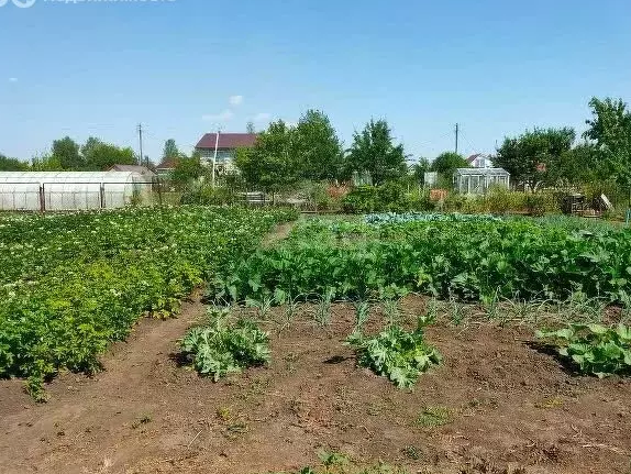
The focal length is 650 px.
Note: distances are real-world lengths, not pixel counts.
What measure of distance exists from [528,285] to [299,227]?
408 inches

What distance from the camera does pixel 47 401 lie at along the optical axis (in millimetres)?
5245

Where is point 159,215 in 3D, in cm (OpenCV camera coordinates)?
(-524, -74, 2216)

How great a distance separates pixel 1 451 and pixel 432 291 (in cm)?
506

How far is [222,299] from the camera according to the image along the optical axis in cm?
816

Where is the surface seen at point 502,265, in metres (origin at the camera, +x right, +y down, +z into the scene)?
(2.19, 0.33, 7.61)

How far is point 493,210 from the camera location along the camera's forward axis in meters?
30.4

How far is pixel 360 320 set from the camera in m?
6.40

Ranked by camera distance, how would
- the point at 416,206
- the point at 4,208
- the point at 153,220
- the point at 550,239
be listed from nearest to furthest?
the point at 550,239, the point at 153,220, the point at 416,206, the point at 4,208

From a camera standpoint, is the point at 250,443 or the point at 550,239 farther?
the point at 550,239

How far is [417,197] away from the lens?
101 ft

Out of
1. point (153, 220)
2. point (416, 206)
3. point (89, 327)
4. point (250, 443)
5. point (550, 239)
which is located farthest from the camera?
point (416, 206)

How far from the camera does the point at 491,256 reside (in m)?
7.86

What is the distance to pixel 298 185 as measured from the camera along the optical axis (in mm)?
36266

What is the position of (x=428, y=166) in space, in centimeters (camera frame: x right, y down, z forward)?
(834, -521, 4834)

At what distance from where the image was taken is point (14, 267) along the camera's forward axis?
35.0 feet

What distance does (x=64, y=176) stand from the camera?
126ft

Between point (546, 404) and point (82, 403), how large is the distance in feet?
11.6

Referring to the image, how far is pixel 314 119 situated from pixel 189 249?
42160 millimetres

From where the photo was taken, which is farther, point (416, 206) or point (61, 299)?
point (416, 206)

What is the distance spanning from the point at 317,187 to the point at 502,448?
28598 mm

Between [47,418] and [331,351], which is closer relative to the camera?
[47,418]

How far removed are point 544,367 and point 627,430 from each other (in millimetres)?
1107
